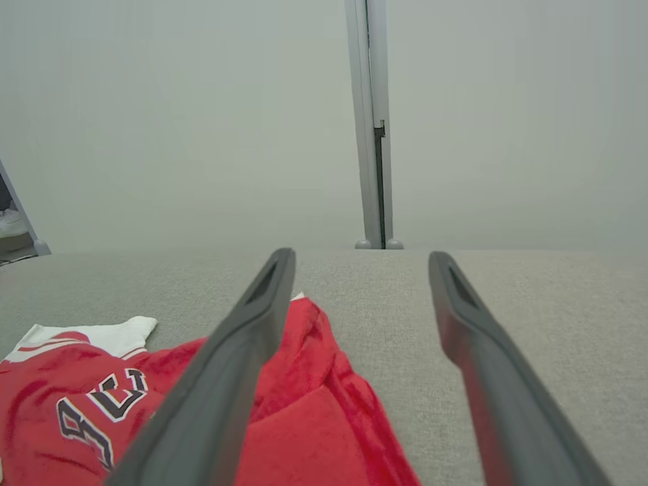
From where the picture was taken, the surface at [535, 285] is about 33cm away.
Along the camera's viewing axis, the garment seen at [61, 406] is 23cm out.
Along the camera's viewing axis, the surface at [384, 448] is 19cm out.
distance from the garment seen at [61, 406] to the surface at [400, 420] is roughly 22cm
Out of the surface at [334, 466] and the surface at [400, 420], closest to the camera is the surface at [334, 466].
